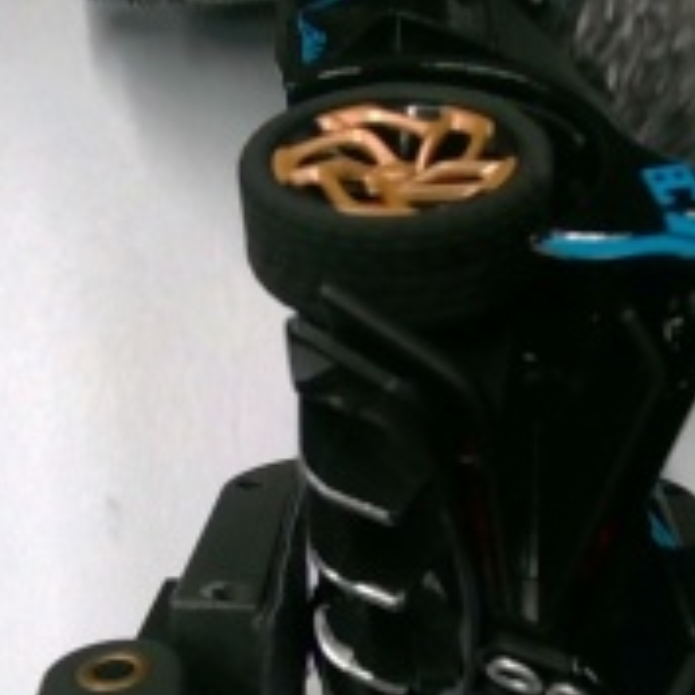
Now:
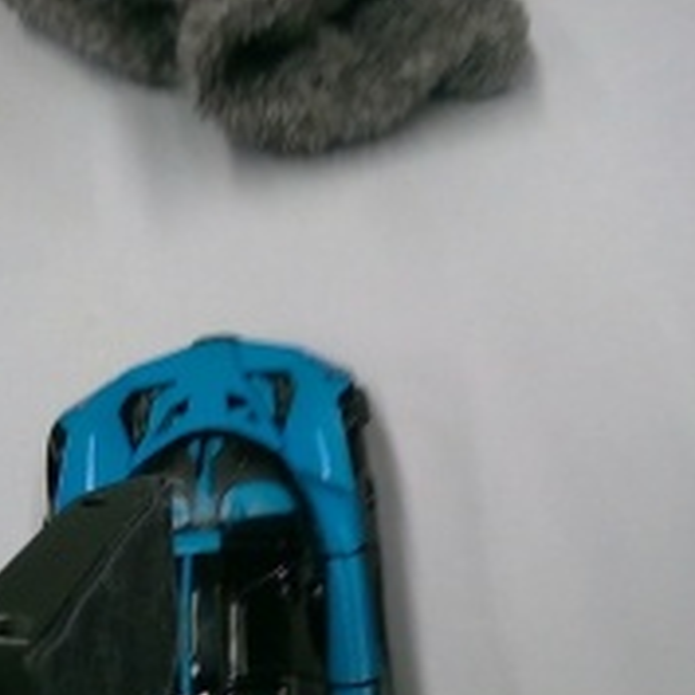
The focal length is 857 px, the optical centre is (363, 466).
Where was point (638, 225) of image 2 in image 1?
out of view
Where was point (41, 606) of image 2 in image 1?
on the gripper
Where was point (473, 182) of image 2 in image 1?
out of view
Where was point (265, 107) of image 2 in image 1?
out of view
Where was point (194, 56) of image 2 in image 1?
out of view
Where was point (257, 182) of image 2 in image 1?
out of view
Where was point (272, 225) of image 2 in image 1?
out of view
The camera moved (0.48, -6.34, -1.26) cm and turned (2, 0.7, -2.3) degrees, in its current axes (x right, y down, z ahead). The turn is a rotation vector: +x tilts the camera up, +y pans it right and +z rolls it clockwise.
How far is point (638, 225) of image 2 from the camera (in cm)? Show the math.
Match in image 1: out of view, so can't triangulate
Depth ≈ 22.5 cm
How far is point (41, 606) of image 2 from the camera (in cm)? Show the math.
Match in image 1: it moves with the camera, so can't triangulate
Depth ≈ 7.1 cm
